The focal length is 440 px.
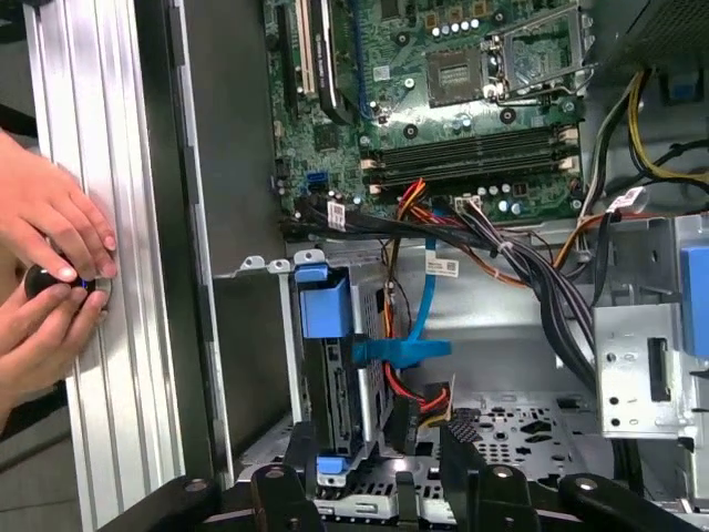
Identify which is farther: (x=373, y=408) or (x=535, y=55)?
(x=535, y=55)

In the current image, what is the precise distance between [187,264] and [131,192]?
272mm

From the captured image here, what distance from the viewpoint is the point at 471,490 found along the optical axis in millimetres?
115

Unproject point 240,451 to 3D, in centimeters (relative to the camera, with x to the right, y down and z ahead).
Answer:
(-6.9, 11.2, 27.1)

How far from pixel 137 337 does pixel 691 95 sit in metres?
0.530

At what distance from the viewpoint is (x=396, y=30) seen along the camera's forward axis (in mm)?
355

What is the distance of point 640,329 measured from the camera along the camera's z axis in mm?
193

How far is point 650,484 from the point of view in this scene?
0.224 m

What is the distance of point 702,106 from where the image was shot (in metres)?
0.309

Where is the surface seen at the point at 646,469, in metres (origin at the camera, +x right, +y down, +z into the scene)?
(0.152, 0.102, 0.224)

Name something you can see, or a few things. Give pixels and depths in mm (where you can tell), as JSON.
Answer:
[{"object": "flat blue wire", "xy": [424, 314]}, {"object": "case wall", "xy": [209, 167], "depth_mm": 255}, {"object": "disk", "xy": [332, 382], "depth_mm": 243}]

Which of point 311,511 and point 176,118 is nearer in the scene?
point 311,511

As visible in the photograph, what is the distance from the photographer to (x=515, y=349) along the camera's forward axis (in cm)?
36.2

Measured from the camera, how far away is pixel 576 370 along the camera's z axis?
0.761 feet

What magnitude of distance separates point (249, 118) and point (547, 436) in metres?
0.315

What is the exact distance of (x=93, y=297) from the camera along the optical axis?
44.6 centimetres

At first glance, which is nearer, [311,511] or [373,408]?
[311,511]

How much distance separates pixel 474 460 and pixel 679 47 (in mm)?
289
